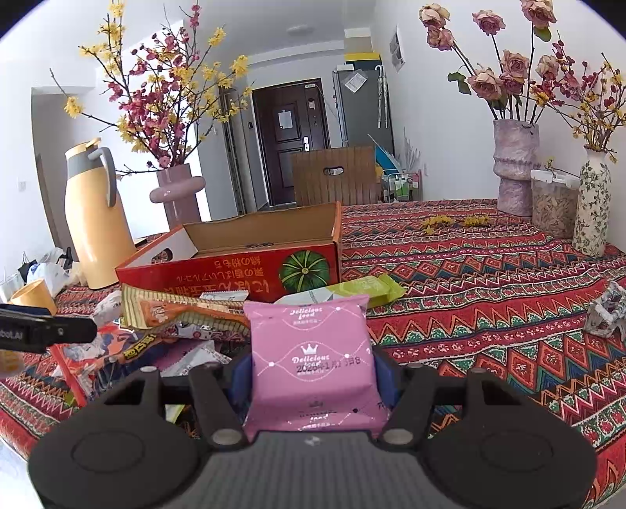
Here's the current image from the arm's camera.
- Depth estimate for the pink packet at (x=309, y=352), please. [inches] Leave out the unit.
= 5.1
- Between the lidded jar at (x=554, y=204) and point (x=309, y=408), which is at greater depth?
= lidded jar at (x=554, y=204)
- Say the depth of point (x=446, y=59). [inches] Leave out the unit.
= 39.8
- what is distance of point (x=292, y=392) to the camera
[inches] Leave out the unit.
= 4.5
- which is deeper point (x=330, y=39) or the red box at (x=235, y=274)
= point (x=330, y=39)
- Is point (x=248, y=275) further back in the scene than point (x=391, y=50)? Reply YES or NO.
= NO
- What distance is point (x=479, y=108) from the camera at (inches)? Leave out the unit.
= 34.7
